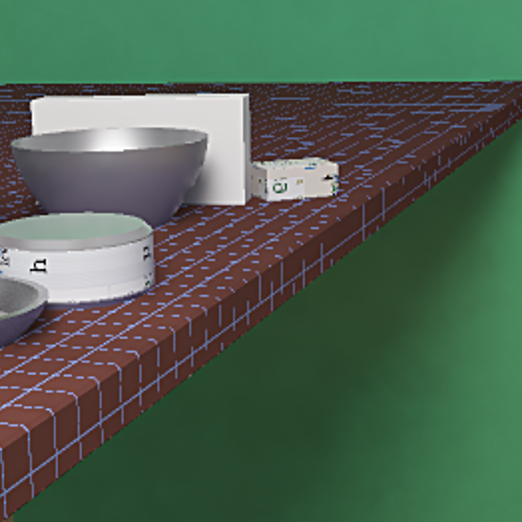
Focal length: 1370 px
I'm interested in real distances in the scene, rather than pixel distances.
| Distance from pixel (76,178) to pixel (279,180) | 18.2 centimeters |
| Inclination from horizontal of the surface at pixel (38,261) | 90 degrees |
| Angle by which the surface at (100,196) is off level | 61 degrees |
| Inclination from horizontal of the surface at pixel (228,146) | 90 degrees |
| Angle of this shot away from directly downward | 78 degrees |
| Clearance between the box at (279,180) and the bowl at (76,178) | 6.4 centimeters |
